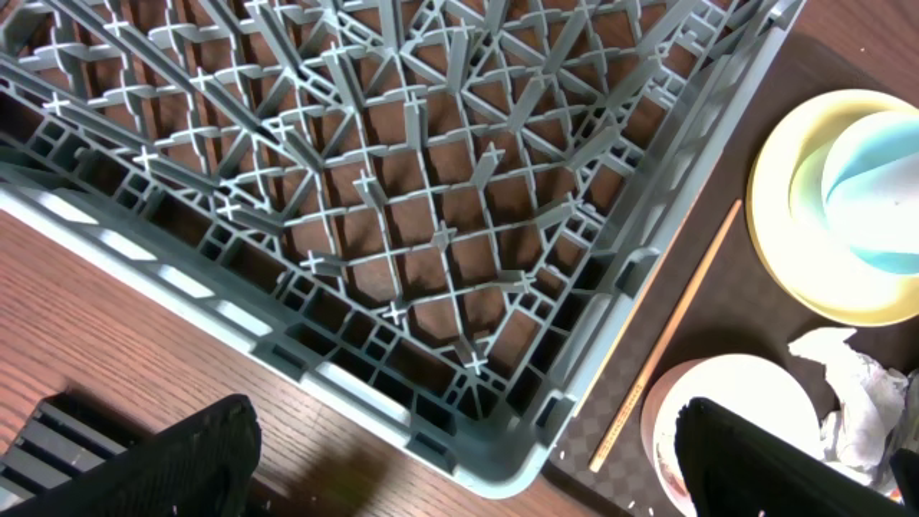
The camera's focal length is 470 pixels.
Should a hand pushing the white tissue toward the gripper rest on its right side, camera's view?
yes
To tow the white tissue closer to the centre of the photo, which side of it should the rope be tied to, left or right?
left
